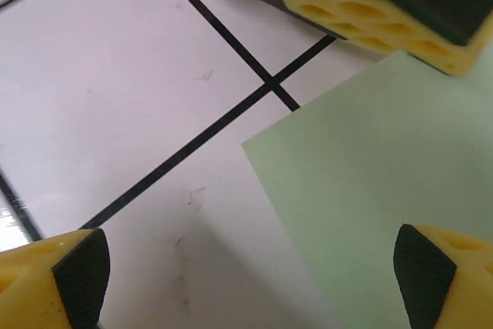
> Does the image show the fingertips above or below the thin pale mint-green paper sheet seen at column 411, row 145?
Below.
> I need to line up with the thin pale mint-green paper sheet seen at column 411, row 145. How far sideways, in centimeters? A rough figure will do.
Right 6 cm.
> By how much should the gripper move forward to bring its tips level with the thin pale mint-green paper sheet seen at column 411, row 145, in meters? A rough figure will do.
Approx. 0.05 m.
